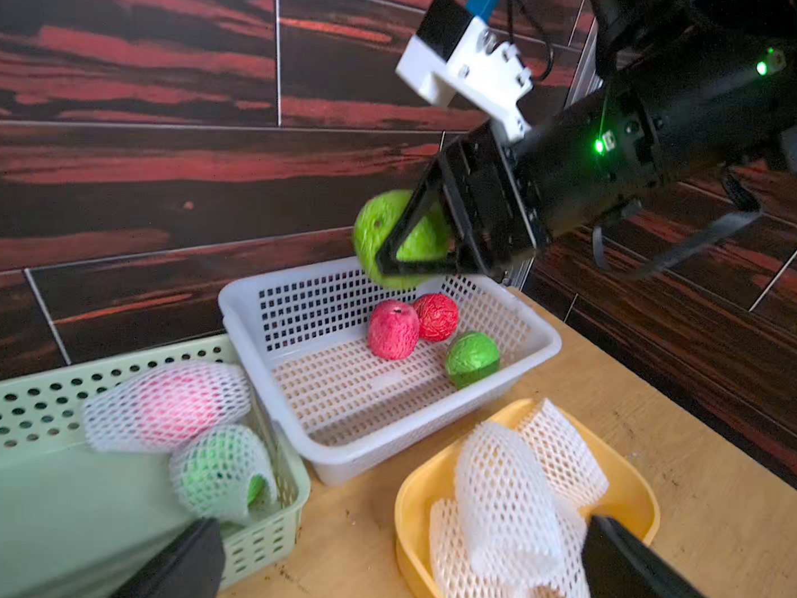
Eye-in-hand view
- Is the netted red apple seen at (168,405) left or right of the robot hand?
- Going by the photo, left.
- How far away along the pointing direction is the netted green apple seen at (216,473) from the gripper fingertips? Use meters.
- I'd say 0.157 m.
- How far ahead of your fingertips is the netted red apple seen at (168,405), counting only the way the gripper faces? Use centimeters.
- I'd say 20.4 cm.
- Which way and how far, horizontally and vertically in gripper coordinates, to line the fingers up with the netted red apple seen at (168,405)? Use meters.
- The alignment correction needed for the netted red apple seen at (168,405) in gripper coordinates is 0.200 m left and 0.123 m down.
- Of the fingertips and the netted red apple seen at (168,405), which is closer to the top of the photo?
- The netted red apple seen at (168,405) is closer to the top edge than the fingertips.
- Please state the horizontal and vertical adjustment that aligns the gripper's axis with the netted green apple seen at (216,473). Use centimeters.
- It's 14.3 cm left and 14.8 cm down in the gripper's frame.
